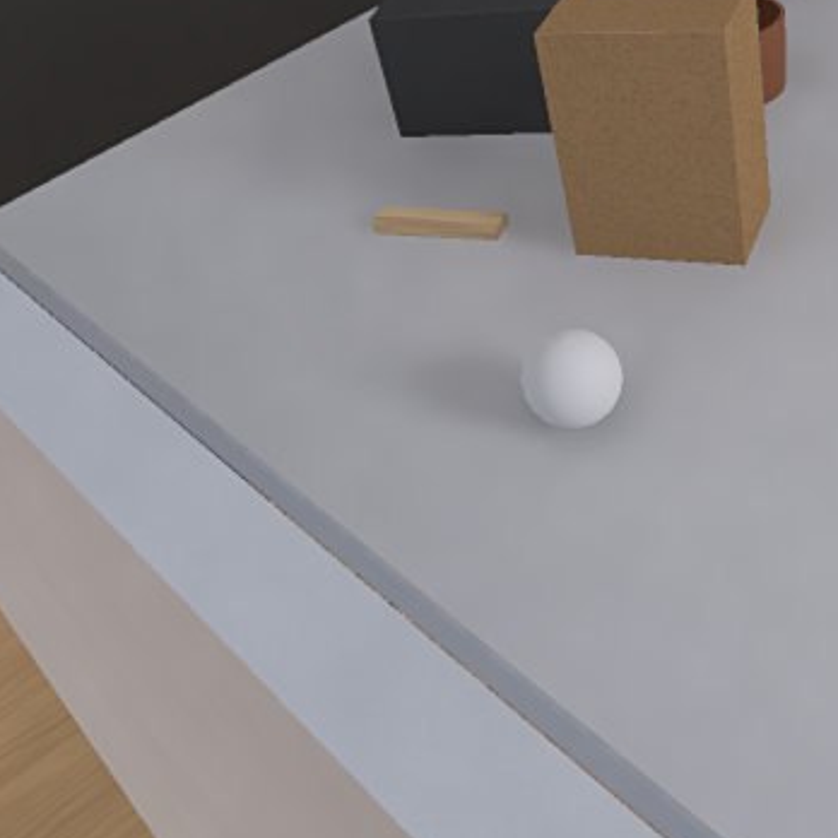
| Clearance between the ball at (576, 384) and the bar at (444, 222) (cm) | 13.2 cm |
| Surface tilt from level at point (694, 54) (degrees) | 90 deg |
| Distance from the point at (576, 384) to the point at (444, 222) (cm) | 19.6 cm |
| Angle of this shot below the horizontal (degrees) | 39 deg |
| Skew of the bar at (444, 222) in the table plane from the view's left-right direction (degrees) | 24 deg |
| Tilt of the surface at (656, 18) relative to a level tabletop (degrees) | 0 deg |
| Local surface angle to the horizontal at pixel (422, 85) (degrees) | 90 deg |
